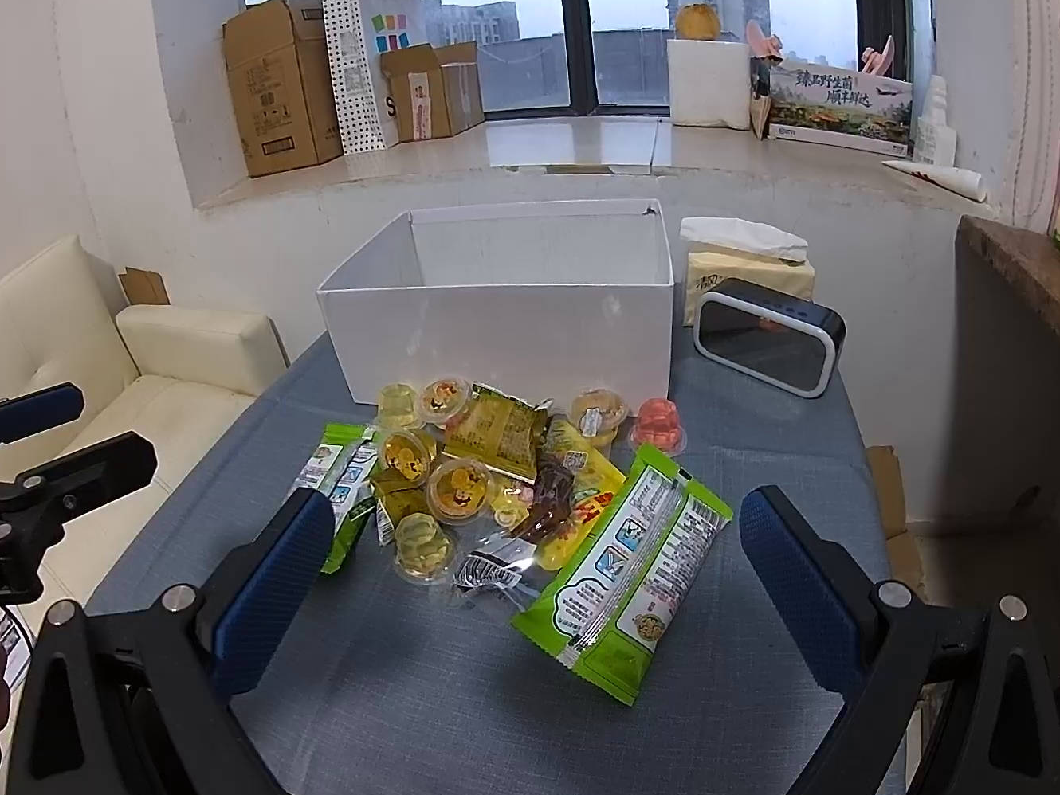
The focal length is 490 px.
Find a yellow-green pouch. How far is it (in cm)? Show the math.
Position in the image: (497, 433)
Edges: (457, 417), (541, 443)
Span in the image = √((541 - 457)² + (443 - 417)²) = 88 px
True span ≈ 6.3 cm
Depth = focal length × true span / span in the image = 490 × 6.3 / 88 = 35.1 cm
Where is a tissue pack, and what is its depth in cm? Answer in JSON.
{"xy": [750, 260], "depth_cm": 44.0}
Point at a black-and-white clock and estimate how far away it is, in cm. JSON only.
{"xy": [769, 338], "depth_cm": 38.5}
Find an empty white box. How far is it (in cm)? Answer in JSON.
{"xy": [501, 308], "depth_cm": 35.2}
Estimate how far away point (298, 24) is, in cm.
74.1
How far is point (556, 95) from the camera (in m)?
1.082
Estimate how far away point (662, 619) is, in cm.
22.9
